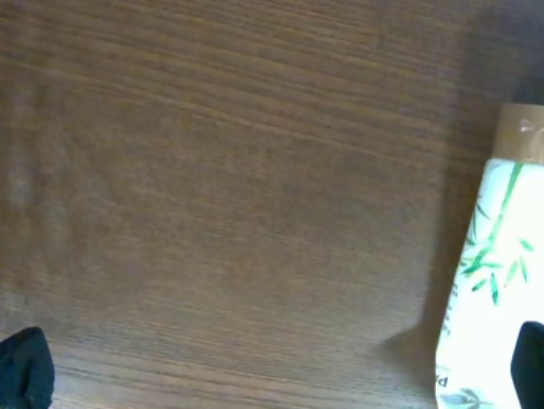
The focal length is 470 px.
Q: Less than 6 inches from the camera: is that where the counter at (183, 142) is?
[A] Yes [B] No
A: B
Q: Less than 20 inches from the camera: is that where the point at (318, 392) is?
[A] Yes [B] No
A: A
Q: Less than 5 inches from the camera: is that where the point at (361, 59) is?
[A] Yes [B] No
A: B
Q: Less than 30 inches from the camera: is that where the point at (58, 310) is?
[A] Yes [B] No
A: A
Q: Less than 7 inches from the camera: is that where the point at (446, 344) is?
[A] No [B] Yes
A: A
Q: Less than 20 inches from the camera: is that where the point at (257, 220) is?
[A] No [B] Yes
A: B
